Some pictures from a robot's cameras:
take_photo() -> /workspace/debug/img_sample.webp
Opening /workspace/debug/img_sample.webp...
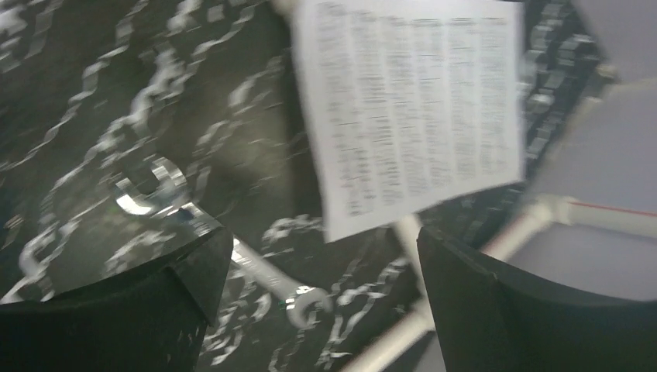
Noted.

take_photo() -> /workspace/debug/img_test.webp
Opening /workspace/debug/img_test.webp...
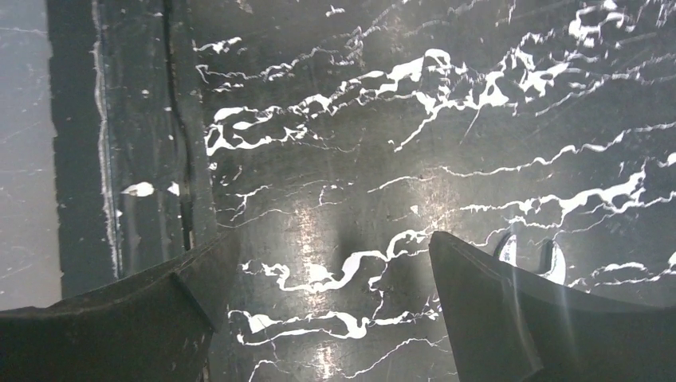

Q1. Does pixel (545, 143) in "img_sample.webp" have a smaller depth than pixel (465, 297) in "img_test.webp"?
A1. no

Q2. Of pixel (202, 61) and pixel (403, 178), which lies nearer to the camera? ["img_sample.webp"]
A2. pixel (202, 61)

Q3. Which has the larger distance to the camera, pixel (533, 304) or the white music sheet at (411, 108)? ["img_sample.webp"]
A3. the white music sheet at (411, 108)

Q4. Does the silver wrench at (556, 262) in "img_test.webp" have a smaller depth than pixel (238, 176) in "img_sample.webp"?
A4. yes

